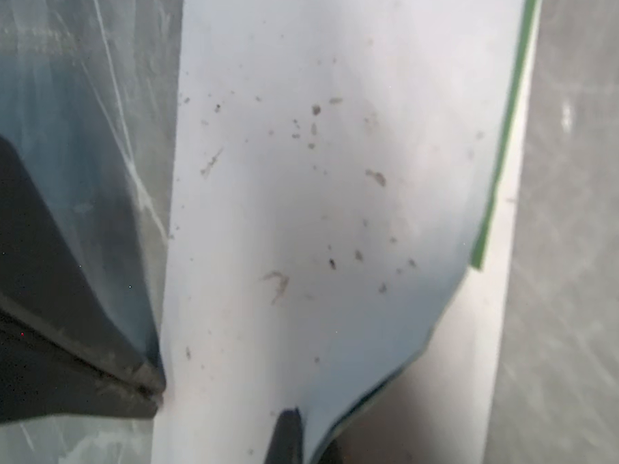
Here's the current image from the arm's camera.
In this picture, how far from the camera is the white letter paper at (324, 140)?
Answer: approx. 0.097 m
In this picture, how far from the camera is the spot at (163, 144)?
Answer: approx. 0.125 m
In this picture, how far from the camera is the spot at (84, 26)?
Answer: approx. 0.142 m
In this picture, how far from the camera is the spot at (424, 310)?
Answer: approx. 0.088 m
In this picture, how far from the camera is the spot at (491, 44)?
Answer: approx. 0.078 m
In this picture, how far from the camera is the spot at (382, 235)?
Answer: approx. 0.091 m
please estimate depth for the spot at (587, 426)
Answer: approx. 0.076 m
distance camera the spot at (566, 71)
Answer: approx. 0.072 m
